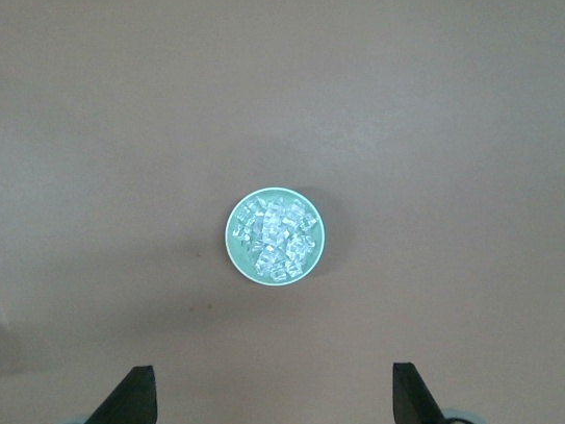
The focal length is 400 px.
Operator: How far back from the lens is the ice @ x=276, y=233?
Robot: 56.2 cm
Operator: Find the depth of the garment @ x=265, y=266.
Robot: can't see any garment
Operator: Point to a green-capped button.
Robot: green-capped button not visible
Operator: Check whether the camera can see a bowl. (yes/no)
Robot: yes
